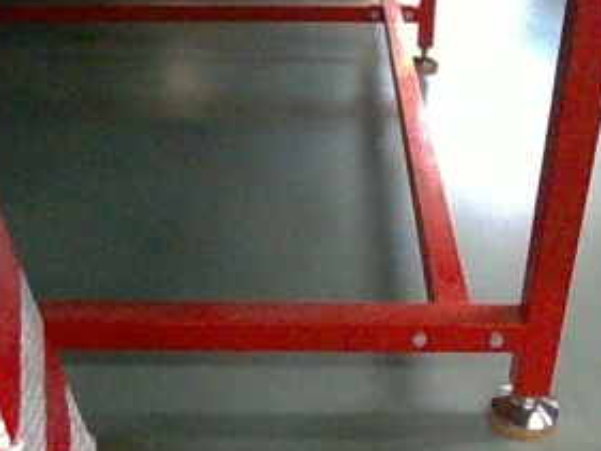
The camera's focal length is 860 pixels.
Can you tell how far the point at (x=377, y=9) is from the camera in inches? Answer in a sentence. Answer: The point at (x=377, y=9) is at a depth of 92.6 in.
How much farther from the viewer is the point at (x=510, y=449) than the point at (x=591, y=18) in inches? Answer in a sentence. Answer: The front-to-back separation from the point at (x=591, y=18) back to the point at (x=510, y=449) is 7.6 in.
The point at (x=441, y=417): more than 20 in from the lens or not? Answer: Yep.
Measured from the camera, is the point at (x=497, y=366) farther than the point at (x=475, y=323)? Answer: Yep.
